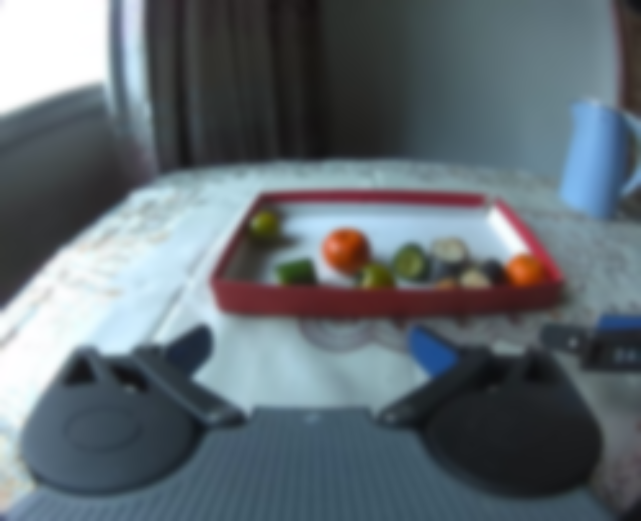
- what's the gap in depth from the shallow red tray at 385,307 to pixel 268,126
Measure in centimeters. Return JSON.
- {"estimate_cm": 71.5}
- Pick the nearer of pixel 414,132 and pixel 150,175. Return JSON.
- {"estimate": "pixel 150,175"}
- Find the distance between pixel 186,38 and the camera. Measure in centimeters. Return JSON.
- {"estimate_cm": 55.6}
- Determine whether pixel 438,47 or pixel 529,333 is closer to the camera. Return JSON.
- {"estimate": "pixel 529,333"}
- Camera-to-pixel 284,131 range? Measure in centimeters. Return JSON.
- {"estimate_cm": 112.3}
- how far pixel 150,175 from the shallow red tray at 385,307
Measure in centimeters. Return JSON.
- {"estimate_cm": 68.2}
